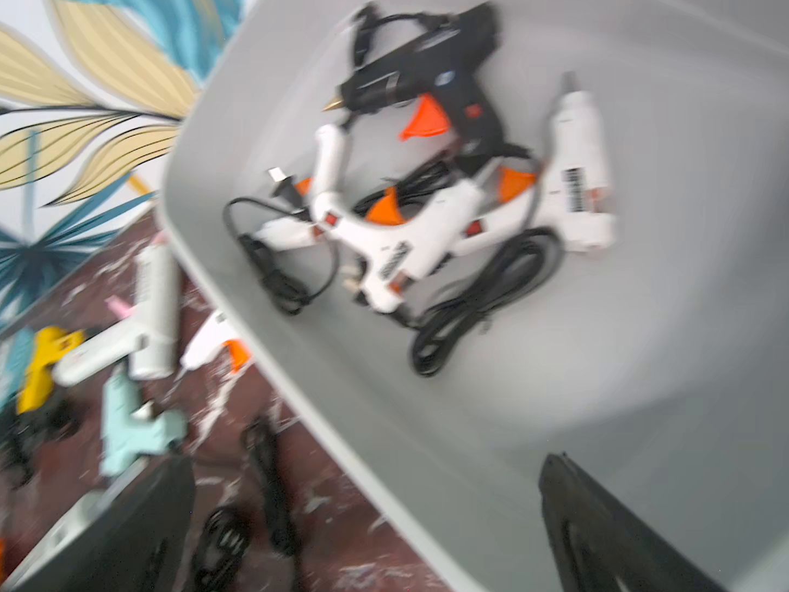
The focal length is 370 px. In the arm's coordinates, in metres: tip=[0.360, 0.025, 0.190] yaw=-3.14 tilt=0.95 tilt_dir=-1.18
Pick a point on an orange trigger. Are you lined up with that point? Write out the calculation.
Orange trigger: at (428, 123)
Going straight down, the gripper lands at: (490, 448)
Offset right in the picture ≈ -0.018 m
Offset up in the picture ≈ 0.229 m
Picture right, in the arm's axes = (cos(yaw), sin(yaw)) = (cos(-3.14), sin(-3.14)) = (-1.000, -0.002)
Picture up, in the arm's axes = (-sin(yaw), cos(yaw)) = (0.002, -1.000)
Move = offset right × picture right + offset up × picture up = -0.018 × (-1.000, -0.002) + 0.229 × (0.002, -1.000) = (0.018, -0.229) m
New position = tip + move = (0.360, 0.025) + (0.018, -0.229) = (0.378, -0.204) m
Distance to move = √(0.018² + (-0.229)²) = 0.230 m
Lined up (within 0.02 m)? 0.230 ≥ 0.02, so no
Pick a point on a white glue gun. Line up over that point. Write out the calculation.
White glue gun: at (142, 338)
Going straight down, the gripper lands at: (490, 448)
Offset right in the picture ≈ -0.345 m
Offset up in the picture ≈ 0.090 m
Picture right, in the arm's axes = (cos(yaw), sin(yaw)) = (cos(-3.14), sin(-3.14)) = (-1.000, -0.002)
Picture up, in the arm's axes = (-sin(yaw), cos(yaw)) = (0.002, -1.000)
Move = offset right × picture right + offset up × picture up = -0.345 × (-1.000, -0.002) + 0.090 × (0.002, -1.000) = (0.345, -0.089) m
New position = tip + move = (0.360, 0.025) + (0.345, -0.089) = (0.705, -0.064) m
Distance to move = √(0.345² + (-0.089)²) = 0.356 m
Lined up to begin with (within 0.02 m)? 0.356 ≥ 0.02, so no
